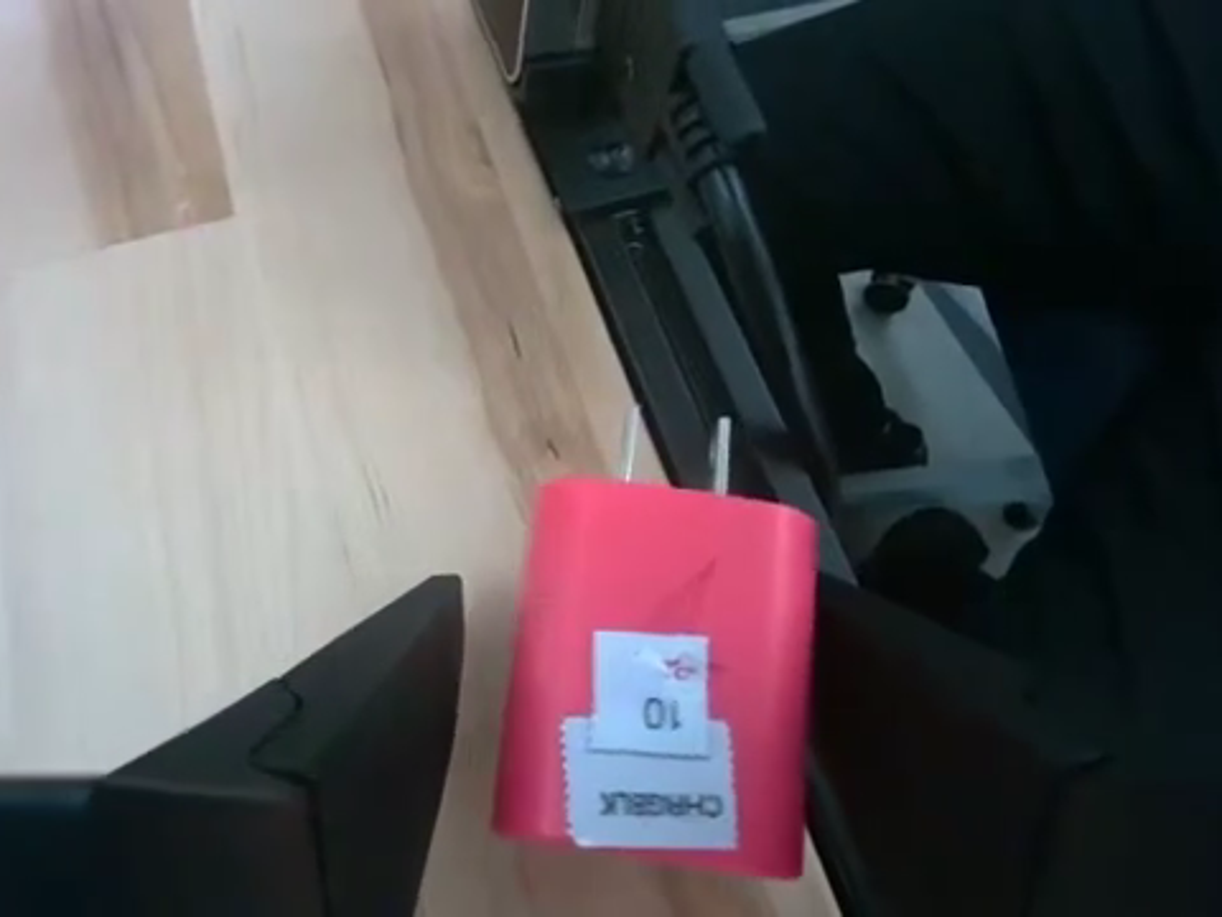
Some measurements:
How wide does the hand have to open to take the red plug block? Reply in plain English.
Approximately 3.3 cm.
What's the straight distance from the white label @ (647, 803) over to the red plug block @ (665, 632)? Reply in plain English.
Looks like 1.8 cm.
